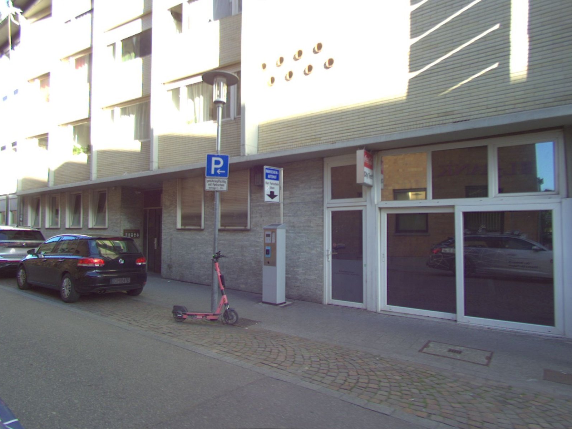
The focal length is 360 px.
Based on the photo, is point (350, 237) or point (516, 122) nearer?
point (516, 122)

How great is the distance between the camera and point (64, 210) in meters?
14.8

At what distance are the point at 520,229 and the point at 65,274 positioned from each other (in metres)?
8.76

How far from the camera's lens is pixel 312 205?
774 cm

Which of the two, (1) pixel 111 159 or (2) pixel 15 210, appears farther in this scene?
(2) pixel 15 210

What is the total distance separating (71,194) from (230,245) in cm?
949

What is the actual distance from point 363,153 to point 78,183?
36.7 feet

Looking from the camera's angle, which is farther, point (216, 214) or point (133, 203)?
point (133, 203)

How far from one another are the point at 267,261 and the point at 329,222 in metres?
1.81

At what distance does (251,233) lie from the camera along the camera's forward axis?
882 cm

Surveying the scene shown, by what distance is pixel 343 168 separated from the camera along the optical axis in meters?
7.44

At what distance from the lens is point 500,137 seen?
6.03m

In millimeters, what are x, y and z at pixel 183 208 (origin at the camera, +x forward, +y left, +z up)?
(10749, 3139, 187)

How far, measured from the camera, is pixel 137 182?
11.4m

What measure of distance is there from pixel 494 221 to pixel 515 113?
1.68m

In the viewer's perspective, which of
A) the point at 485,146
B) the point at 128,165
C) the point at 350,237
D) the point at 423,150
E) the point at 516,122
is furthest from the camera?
the point at 128,165

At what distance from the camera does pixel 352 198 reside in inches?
286

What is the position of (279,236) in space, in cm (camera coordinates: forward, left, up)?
(747, 14, -45)

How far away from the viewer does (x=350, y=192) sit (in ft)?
24.0

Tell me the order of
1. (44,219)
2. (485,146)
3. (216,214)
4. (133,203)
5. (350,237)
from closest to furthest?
(485,146) < (350,237) < (216,214) < (133,203) < (44,219)

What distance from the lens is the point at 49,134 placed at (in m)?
15.7

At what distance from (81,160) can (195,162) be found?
6.81 meters

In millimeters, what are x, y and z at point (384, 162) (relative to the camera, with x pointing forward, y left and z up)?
(7120, -1926, 999)
